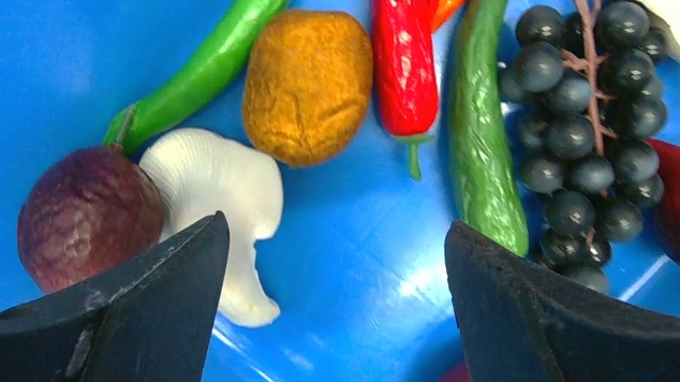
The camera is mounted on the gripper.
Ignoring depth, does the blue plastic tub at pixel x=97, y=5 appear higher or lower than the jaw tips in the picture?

Higher

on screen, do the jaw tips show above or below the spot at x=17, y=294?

Above

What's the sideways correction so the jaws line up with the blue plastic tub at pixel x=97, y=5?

Left: 11.1 cm

